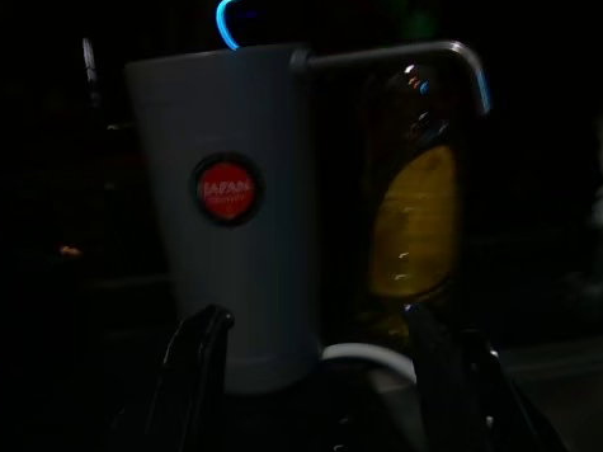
Input: Which is closest to the camera between the spot at pixel column 436, row 189 and the spot at pixel column 438, row 409? Use a full sentence.
Output: For the spot at pixel column 436, row 189 versus the spot at pixel column 438, row 409, closer to the camera is the spot at pixel column 438, row 409.
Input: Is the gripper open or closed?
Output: It is open.
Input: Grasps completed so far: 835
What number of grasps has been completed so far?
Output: 835 grasps
Input: how far is the grey tumbler located at column 230, row 265 from the spot at pixel column 309, row 165 in real life
Use a full sentence.
Output: Going straight from the spot at pixel column 309, row 165 to the grey tumbler located at column 230, row 265 covers 0.084m.
Input: Is the spot at pixel column 319, row 356 in front of the spot at pixel column 309, row 165, as seen from the camera?
Output: No.
Input: Who's closer to the camera, the grey tumbler located at column 230, row 265 or the spot at pixel column 390, row 390? Use a full sentence.
Output: Weighing the grey tumbler located at column 230, row 265 against the spot at pixel column 390, row 390 for camera distance, the nearer is the grey tumbler located at column 230, row 265.
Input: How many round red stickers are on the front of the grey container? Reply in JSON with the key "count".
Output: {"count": 1}
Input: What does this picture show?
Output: A dark, blurry view of a grey tapered container with a round red label, next to a bottle with a yellow label and a bent metal tube, with dark gripper fingers in front.
